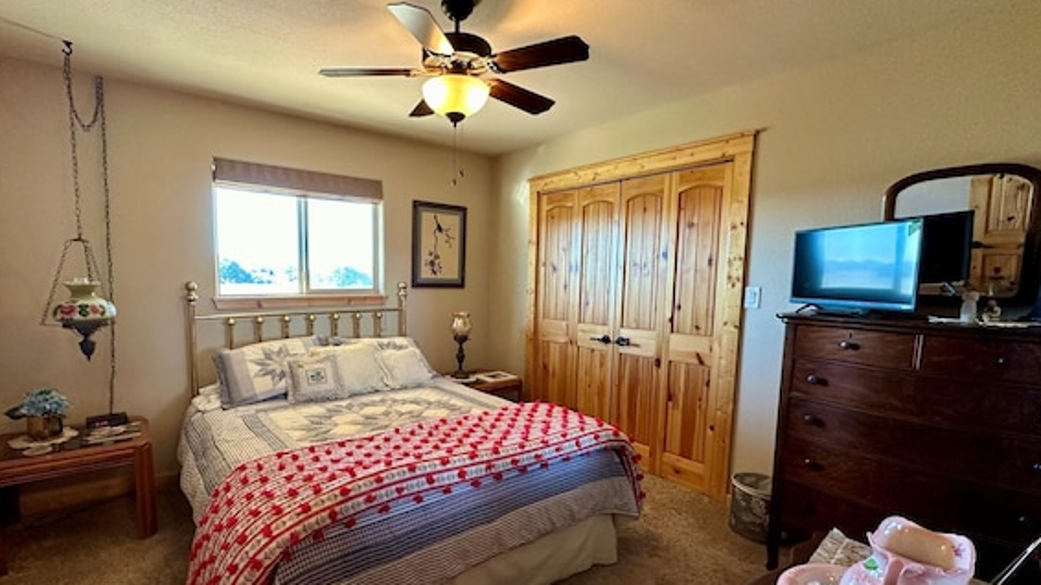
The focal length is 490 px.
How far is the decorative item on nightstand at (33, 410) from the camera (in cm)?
248.9
